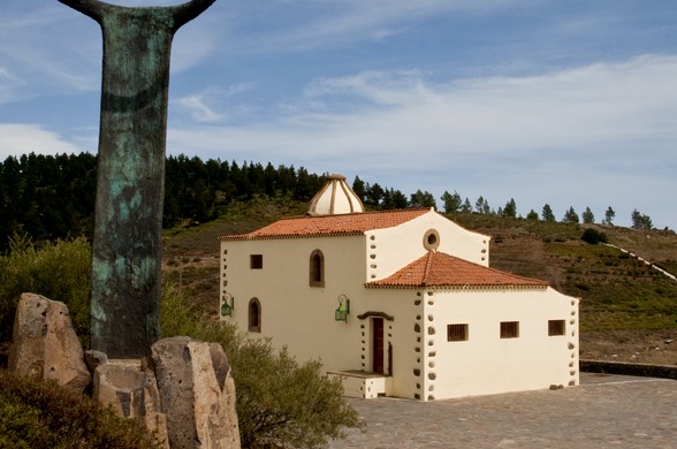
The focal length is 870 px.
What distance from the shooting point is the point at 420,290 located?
75.9 ft

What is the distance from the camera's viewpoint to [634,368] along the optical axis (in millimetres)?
28655

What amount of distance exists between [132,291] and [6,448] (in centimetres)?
250

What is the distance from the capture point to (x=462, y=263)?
26057 millimetres

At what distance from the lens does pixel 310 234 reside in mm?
26945

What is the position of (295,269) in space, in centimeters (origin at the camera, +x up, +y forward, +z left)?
(-144, 2762, 137)

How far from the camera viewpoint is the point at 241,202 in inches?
2639

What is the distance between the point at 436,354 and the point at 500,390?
265 cm

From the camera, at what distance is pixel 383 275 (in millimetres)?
25336

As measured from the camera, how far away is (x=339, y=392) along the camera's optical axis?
40.0 feet

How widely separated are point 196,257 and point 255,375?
133 ft

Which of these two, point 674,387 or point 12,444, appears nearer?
point 12,444

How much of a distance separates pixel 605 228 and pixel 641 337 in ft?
126

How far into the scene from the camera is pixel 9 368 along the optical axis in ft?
24.7

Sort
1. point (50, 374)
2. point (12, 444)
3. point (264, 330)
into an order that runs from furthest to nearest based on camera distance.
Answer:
point (264, 330) → point (50, 374) → point (12, 444)

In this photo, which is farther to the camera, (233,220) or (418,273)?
(233,220)

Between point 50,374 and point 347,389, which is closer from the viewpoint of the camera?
point 50,374

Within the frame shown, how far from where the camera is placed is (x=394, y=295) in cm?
2410

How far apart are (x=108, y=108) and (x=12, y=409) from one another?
3173 millimetres

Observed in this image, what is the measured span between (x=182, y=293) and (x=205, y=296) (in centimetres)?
2840

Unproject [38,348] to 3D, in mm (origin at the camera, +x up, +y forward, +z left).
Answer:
(-1048, 7450, 2544)

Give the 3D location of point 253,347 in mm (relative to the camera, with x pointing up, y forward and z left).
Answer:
(-1716, 12250, 1184)

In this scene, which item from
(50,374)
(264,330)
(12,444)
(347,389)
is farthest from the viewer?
(264,330)
